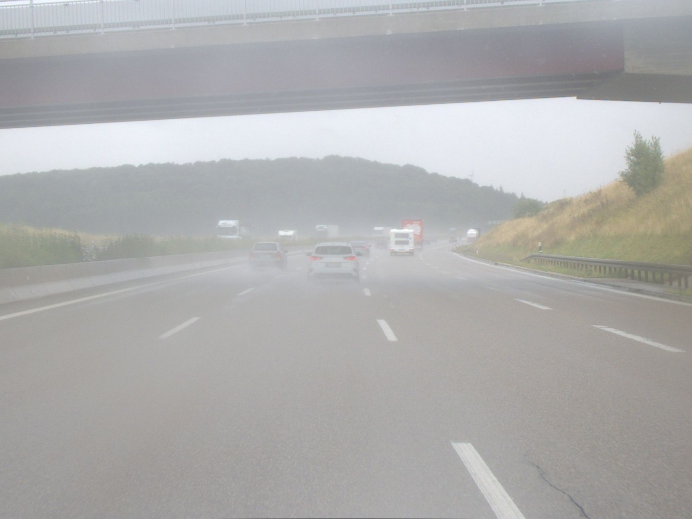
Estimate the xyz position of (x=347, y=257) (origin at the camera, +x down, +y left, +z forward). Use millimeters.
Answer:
(-62, -44, 49159)

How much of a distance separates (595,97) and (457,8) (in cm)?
1172

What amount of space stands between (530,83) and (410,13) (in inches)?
228

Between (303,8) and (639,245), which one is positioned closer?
(303,8)

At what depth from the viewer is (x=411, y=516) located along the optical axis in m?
8.07

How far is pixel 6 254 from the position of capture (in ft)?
110

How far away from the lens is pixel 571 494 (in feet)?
29.0

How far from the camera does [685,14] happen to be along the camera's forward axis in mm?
43435

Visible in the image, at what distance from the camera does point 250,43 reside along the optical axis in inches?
1805

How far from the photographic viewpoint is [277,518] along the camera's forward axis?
8.02 meters

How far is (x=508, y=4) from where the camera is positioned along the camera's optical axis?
1741 inches

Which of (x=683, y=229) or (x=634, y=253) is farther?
(x=634, y=253)

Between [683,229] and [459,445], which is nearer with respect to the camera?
[459,445]

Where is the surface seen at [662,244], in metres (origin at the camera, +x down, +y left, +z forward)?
(-0.72, -14.92, 69.90)

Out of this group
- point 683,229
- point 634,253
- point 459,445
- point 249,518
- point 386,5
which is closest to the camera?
point 249,518

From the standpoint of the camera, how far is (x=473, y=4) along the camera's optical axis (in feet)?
146

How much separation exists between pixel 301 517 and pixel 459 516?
87cm

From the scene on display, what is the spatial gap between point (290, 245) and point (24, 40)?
26.1m

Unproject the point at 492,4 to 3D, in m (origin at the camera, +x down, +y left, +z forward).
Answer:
(-7.58, -4.39, 44.37)

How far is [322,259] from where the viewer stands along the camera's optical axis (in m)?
49.1

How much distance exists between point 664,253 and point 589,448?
5775 centimetres

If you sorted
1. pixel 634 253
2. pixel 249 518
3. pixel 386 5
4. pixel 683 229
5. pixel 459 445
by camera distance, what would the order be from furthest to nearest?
pixel 634 253
pixel 683 229
pixel 386 5
pixel 459 445
pixel 249 518

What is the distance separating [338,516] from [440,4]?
124 ft
